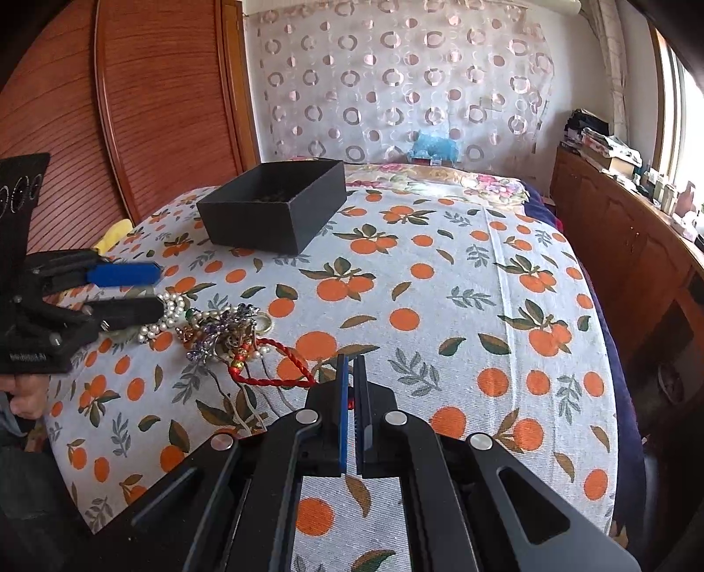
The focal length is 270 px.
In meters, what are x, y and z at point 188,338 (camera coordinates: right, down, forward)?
(-0.128, 0.032, 0.185)

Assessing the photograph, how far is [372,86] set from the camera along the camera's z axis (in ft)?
5.071

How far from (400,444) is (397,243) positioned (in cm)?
21.3

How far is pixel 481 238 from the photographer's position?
257mm

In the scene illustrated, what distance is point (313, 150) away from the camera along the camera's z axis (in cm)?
201.6

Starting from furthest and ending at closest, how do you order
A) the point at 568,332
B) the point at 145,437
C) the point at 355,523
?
1. the point at 568,332
2. the point at 145,437
3. the point at 355,523

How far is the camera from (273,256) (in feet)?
0.850

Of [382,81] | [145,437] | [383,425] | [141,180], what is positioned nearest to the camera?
[383,425]

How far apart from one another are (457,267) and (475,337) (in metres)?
0.078

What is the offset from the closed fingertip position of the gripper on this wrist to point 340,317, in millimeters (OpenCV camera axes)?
(-9, -22, 66)

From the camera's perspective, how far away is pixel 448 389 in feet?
0.483

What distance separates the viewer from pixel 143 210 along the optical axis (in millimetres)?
781

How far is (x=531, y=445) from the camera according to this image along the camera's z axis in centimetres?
11.2

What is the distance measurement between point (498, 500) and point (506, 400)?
0.370 ft

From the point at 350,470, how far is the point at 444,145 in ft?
6.833

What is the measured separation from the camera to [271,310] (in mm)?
205

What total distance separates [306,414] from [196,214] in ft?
1.348

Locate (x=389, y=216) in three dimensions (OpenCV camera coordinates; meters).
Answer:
(0.045, -0.092, 0.299)

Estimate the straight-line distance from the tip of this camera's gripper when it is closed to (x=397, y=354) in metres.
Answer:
0.049

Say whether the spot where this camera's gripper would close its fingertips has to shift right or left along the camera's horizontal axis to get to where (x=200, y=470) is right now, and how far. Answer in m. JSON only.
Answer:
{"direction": "left", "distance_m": 0.040}

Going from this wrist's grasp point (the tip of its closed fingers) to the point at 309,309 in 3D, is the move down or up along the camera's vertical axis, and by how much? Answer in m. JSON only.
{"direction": "up", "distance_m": 0.027}

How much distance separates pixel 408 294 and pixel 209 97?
1.379 metres

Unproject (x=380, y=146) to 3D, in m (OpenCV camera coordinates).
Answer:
(0.234, -1.164, 1.867)

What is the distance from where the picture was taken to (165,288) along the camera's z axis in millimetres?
239

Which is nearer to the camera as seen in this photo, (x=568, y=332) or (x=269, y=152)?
(x=568, y=332)

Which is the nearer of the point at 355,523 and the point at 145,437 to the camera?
the point at 355,523

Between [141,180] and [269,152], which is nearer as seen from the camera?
[141,180]
